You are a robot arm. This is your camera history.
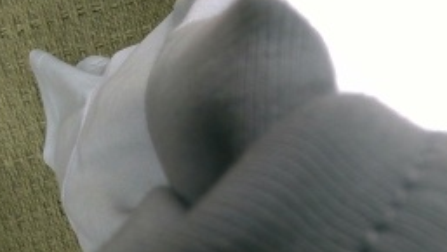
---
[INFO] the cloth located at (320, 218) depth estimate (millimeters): 62
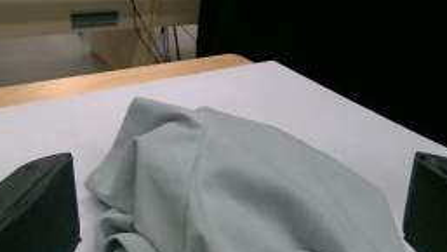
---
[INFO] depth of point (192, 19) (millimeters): 1860
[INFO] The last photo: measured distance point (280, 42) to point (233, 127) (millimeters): 1050
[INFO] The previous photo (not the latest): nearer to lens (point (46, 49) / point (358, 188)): point (358, 188)
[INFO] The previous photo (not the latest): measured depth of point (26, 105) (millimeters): 294
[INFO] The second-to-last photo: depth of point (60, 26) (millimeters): 293
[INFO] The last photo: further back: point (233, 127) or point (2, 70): point (2, 70)
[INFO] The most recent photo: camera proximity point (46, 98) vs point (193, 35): point (46, 98)
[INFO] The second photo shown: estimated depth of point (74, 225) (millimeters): 93
